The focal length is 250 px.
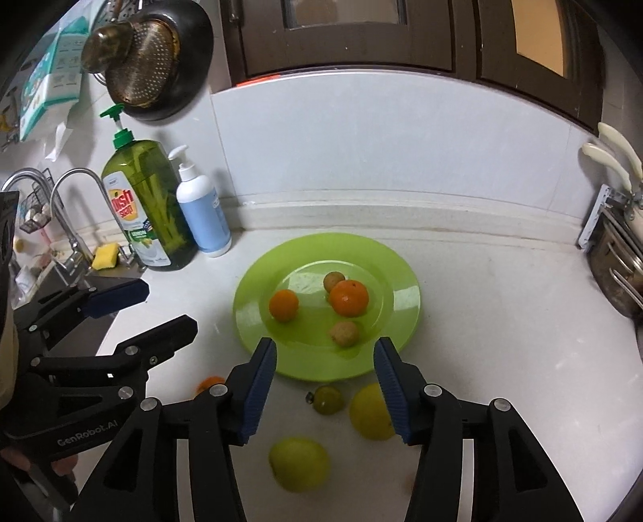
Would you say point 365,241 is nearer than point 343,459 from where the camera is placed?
No

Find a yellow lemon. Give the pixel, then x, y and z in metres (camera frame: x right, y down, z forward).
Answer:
(370, 414), at (0.035, 0.105, 0.166)

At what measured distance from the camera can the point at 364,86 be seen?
254 mm

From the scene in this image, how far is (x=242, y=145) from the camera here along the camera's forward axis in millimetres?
332

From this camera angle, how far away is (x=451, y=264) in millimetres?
327

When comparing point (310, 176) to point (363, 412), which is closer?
point (363, 412)

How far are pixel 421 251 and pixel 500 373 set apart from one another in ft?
0.687

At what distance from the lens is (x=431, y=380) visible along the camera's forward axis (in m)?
0.217

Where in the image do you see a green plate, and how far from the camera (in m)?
(402, 305), 0.267 m

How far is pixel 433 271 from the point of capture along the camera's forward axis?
0.322m

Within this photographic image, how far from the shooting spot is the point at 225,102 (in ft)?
0.913

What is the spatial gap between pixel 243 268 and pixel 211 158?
0.646ft

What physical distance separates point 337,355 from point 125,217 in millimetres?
364

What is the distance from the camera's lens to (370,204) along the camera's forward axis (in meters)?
0.373

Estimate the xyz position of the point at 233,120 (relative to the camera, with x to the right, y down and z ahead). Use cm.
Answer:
(-13.7, -23.5, 30.1)

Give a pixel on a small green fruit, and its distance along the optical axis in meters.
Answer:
(328, 400), 0.195 meters

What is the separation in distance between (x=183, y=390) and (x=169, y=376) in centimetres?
2.9

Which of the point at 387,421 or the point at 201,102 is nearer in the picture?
the point at 387,421

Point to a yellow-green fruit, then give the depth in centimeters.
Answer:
[299, 464], 13.9 centimeters

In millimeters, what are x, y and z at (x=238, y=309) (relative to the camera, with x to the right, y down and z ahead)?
(-102, 39, 278)

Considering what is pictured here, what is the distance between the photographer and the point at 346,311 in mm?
260
